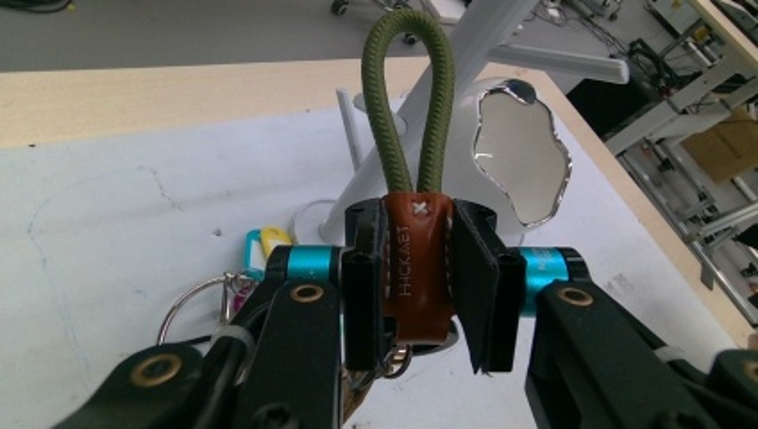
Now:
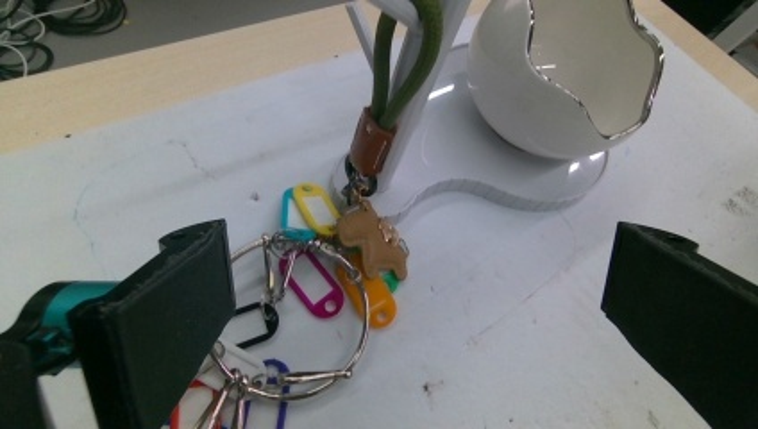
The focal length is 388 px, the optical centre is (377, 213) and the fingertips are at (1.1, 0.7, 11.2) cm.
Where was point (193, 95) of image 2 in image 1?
[166, 123]
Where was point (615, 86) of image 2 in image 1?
[535, 182]
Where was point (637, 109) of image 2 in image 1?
[549, 205]
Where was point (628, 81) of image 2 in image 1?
[544, 180]
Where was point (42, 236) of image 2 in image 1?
out of view
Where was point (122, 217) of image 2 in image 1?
[80, 236]
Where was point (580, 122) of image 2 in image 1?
[505, 210]
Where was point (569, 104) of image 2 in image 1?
[499, 194]
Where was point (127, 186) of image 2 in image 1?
[90, 206]
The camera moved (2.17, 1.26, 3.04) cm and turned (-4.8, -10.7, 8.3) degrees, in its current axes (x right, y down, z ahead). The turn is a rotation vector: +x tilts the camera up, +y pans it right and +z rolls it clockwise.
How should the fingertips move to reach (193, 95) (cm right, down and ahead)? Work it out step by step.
Same point in image 1: (166, 123)
Lens distortion: small
Corrected for the turn = (166, 123) rotated by (4.8, 10.7, -8.3) degrees = (237, 122)
Shift in x = 237 - 193 = 44 px
Pixels from centre = 237 - 377 = -140 px
Depth = (focal length * move right - pixels from centre * move ahead) / shift = (388 * 2.17 - (-140) * 3.04) / 44 = (841.96 - (-425.6)) / 44 = 1267.56 / 44 = 28.8 cm
Right of the camera = (x - centre x) * depth / focal length = (193 - 377) * 28.8 / 388 = -13.7 cm
Down from the camera = (y - centre y) * depth / focal length = (95 - 213) * 28.8 / 388 = -8.8 cm
Offset = (right, down, depth) - fingertips = (-13.7, -8.8, 28.8) - (1.1, 0.7, 11.2) = (-14.8, -9.5, 17.6) cm
Between the fingers? no
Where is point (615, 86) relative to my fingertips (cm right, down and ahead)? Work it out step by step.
Same point in image 1: (535, 182)
Lens distortion: small
Corrected for the turn = (535, 182) rotated by (4.8, 10.7, -8.3) degrees = (621, 113)
Shift in y = 113 - 86 = 27 px
Pixels from centre = 113 - 213 = -100 px
Depth = (focal length * move down - pixels from centre * move ahead) / shift = (388 * 1.26 - (-100) * 3.04) / 27 = (488.88 - (-304)) / 27 = 792.88 / 27 = 29.4 cm
Right of the camera: about 18.3 cm
Down from the camera: about -9.7 cm
Offset = (right, down, depth) - fingertips = (18.3, -9.7, 29.4) - (1.1, 0.7, 11.2) = (17.2, -10.4, 18.2) cm
Between the fingers? no
